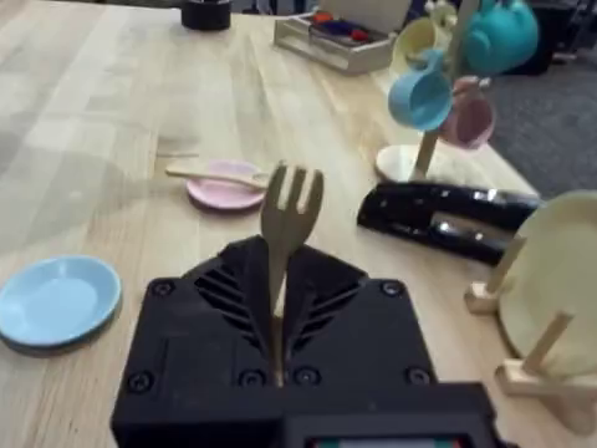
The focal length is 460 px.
- If I'm looking through this camera, how far away is the pink plate located at x=231, y=191?
- Maybe 428 millimeters.
- What distance is the rack located at x=549, y=342 from the camera at?
- Maybe 276 millimeters.
- Find the depth of the mug tree located at x=427, y=152.
- Its depth is about 486 millimeters.
- How far from the camera would you say point x=1, y=46 is?
- Estimated at 654 millimeters.
- What's the as-the-crow-flies distance from the rack located at x=549, y=342 to the mug tree located at x=427, y=152?
- I'd say 255 millimeters.
- What's the spatial distance between point x=1, y=46 and the pink plate located at x=231, y=191?
- Best guess: 501 millimeters.
- Is point x=580, y=110 or point x=314, y=20 the nearer one?
- Point x=314, y=20 is nearer the lens.
